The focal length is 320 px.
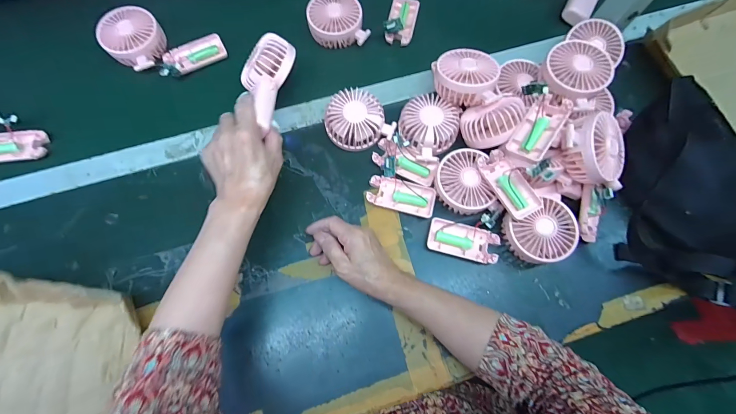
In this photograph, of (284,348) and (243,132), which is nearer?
(243,132)

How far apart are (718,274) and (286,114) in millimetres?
624

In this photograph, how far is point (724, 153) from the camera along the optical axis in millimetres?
405

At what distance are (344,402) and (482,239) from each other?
273mm

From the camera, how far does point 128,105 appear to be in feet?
3.285

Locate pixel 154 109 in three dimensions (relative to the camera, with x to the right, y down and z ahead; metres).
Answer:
(-0.706, -0.320, 1.052)

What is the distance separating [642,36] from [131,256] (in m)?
0.867

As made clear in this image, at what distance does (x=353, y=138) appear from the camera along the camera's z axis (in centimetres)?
45.4

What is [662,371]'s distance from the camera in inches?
48.03

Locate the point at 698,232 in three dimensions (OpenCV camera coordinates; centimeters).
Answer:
(43.8, 3.3, 42.3)

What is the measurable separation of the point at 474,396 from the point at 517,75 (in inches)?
19.01

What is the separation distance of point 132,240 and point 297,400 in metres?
0.308

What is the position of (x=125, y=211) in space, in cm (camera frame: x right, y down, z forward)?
(-34.3, 0.6, 45.0)

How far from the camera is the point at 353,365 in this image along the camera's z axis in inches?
15.57

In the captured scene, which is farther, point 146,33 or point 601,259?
point 146,33

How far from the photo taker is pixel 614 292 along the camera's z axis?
0.426 metres

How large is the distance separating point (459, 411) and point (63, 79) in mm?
1213

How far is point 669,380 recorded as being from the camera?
1.212 metres

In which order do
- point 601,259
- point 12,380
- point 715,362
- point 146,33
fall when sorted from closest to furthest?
point 12,380 → point 601,259 → point 146,33 → point 715,362

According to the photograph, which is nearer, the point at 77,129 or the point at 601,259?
the point at 601,259

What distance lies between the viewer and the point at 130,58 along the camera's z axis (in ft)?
1.643

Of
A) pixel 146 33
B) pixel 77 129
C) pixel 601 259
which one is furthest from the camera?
pixel 77 129

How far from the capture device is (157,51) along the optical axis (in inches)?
20.29
